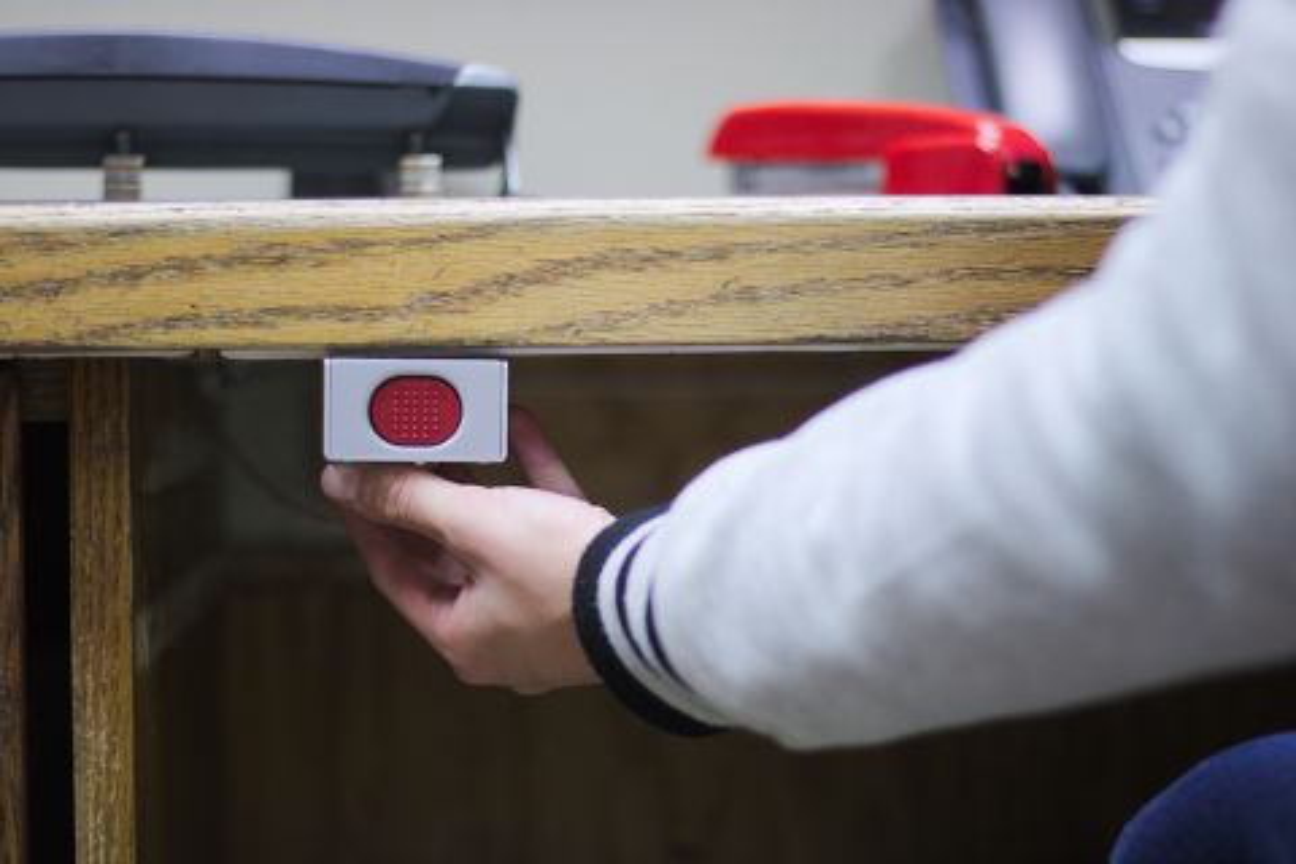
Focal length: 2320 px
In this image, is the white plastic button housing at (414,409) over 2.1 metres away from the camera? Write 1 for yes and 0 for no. 0
